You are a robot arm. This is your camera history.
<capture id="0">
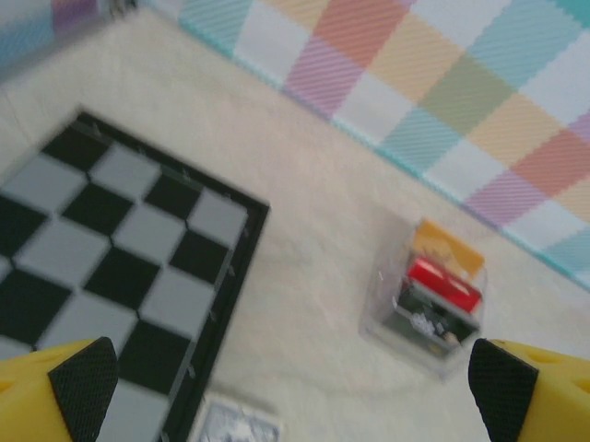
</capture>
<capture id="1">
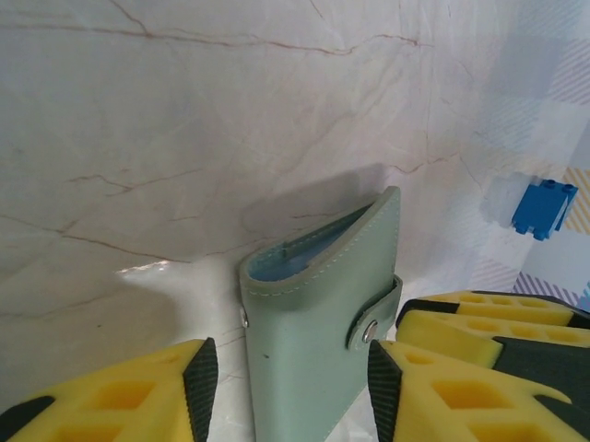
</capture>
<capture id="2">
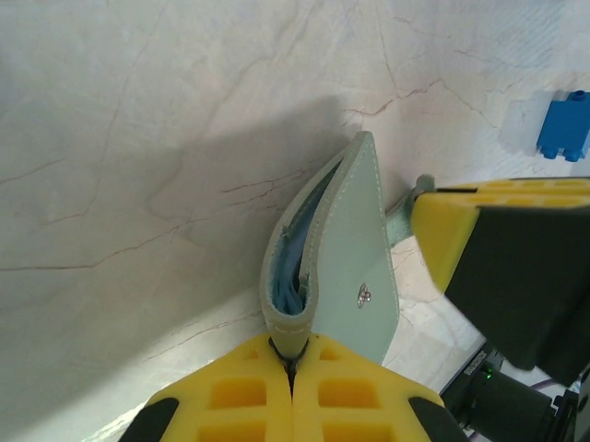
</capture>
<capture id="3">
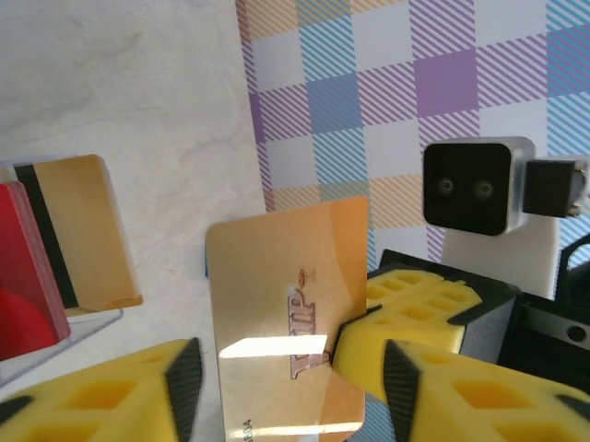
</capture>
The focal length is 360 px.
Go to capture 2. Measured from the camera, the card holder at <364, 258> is 13 cm away.
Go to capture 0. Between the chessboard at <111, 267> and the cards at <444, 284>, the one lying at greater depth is the cards.
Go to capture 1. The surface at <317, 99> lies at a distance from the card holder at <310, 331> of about 7 cm.
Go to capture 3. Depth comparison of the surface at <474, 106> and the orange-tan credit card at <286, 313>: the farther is the surface at <474, 106>.
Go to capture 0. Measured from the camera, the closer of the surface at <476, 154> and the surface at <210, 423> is the surface at <210, 423>.
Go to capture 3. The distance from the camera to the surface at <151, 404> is 6 cm.
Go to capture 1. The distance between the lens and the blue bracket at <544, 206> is 33 cm.
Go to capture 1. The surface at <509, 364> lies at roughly 11 cm from the camera.
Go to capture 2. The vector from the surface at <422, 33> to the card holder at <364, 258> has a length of 9 cm.
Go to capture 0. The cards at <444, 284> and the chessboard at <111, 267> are 31 cm apart.
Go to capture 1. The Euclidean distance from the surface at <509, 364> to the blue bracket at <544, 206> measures 28 cm.
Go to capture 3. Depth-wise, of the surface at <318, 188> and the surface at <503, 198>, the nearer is the surface at <503, 198>.
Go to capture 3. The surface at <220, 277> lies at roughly 9 cm from the camera.
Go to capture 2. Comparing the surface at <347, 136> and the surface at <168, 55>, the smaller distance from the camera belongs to the surface at <168, 55>.
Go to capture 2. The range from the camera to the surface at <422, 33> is 14 cm.
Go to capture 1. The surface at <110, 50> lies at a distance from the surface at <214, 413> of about 11 cm.
